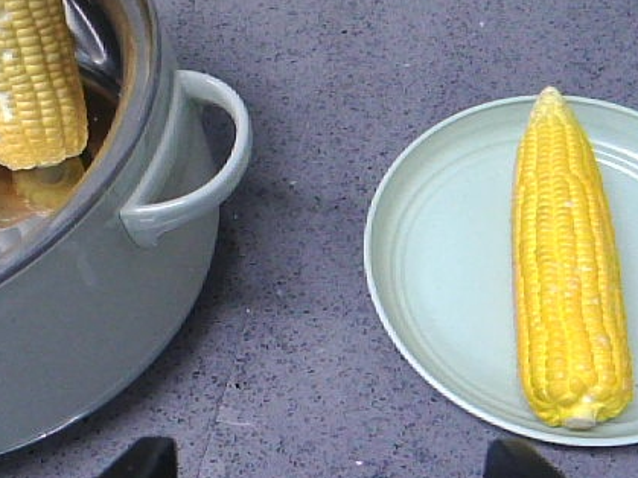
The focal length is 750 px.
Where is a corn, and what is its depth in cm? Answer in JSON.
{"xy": [573, 344], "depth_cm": 32.1}
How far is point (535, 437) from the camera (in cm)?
33.0
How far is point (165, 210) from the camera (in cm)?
27.2
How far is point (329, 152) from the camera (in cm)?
44.1
